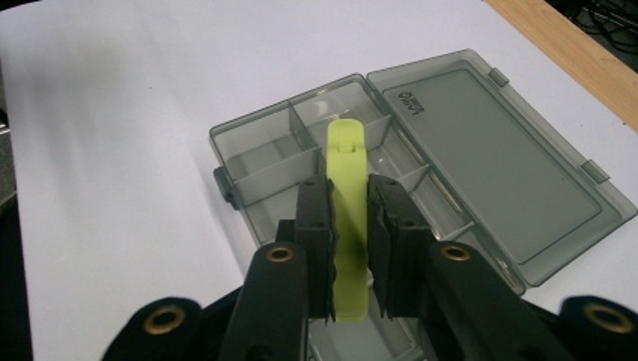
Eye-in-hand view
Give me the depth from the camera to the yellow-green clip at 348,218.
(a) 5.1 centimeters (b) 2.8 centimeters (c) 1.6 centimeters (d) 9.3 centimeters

(d)

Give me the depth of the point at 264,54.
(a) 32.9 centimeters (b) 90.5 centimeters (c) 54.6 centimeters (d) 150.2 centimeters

(a)

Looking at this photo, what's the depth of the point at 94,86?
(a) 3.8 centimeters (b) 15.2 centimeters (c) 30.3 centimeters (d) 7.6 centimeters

(c)

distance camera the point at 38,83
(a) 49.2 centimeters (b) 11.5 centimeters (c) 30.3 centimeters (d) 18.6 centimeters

(c)

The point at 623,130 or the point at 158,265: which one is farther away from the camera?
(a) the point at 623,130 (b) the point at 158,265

(a)

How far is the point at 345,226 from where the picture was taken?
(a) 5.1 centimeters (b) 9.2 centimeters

(b)

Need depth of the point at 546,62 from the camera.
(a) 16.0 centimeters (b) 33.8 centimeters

(b)

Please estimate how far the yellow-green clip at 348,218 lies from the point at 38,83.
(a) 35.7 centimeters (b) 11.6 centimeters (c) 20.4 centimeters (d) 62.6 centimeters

(a)

